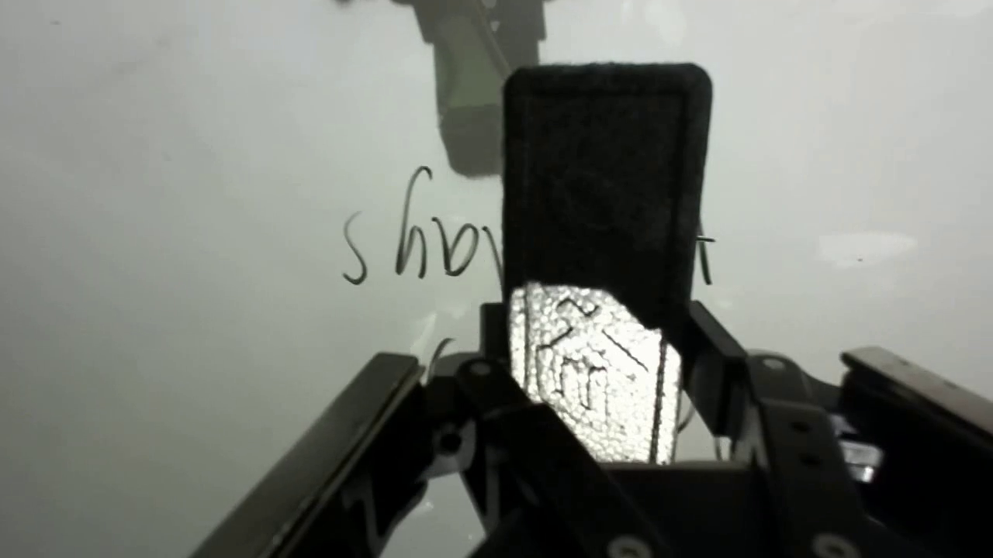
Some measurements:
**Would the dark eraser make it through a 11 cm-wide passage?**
Yes.

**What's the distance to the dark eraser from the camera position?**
Depth: 13.9 cm.

